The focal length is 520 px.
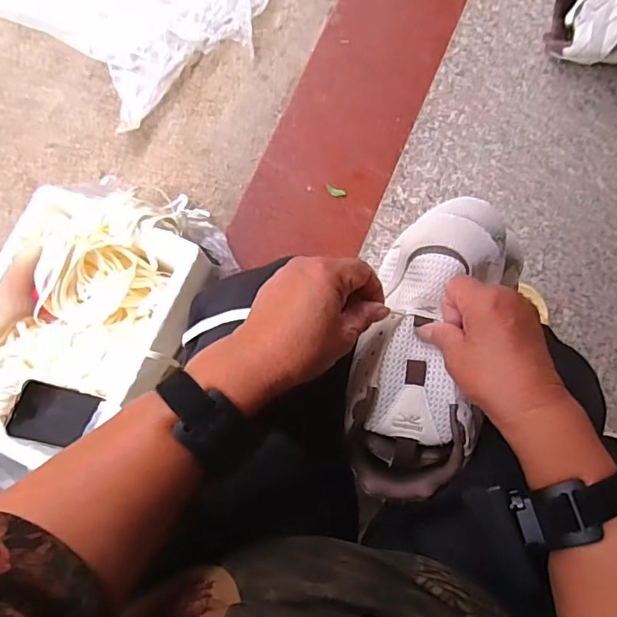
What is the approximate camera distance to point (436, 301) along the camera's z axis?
40.0 centimetres

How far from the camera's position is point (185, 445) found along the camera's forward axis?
0.294 meters

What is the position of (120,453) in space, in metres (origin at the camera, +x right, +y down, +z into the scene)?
(-0.103, 0.081, 0.285)

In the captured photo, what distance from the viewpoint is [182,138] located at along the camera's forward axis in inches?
37.18

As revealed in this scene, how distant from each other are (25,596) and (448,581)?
26.3 centimetres

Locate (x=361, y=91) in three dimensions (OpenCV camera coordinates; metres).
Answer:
(0.097, -0.375, 0.963)

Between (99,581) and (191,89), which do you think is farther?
(191,89)

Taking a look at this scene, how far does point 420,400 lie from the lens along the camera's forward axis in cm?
38.5

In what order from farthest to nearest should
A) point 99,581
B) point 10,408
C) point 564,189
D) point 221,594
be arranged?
1. point 564,189
2. point 10,408
3. point 221,594
4. point 99,581

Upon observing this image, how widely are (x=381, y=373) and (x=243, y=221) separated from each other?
55.1cm

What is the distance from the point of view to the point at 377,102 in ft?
3.157

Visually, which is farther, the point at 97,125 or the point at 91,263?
the point at 97,125

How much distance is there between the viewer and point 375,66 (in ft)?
3.199

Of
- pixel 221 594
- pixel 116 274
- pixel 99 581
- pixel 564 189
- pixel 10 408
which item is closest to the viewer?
pixel 99 581

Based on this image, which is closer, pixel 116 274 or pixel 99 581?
pixel 99 581

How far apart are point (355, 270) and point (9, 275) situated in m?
0.572

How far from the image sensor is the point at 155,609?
0.323 metres

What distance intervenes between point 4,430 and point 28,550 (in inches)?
18.83

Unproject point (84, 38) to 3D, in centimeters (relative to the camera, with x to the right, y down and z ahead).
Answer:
(-38.5, -45.9, 98.5)

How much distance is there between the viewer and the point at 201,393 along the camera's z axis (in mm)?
304

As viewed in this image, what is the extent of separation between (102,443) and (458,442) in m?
0.244

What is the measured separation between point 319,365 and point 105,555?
161 millimetres

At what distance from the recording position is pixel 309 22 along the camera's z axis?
3.283 feet
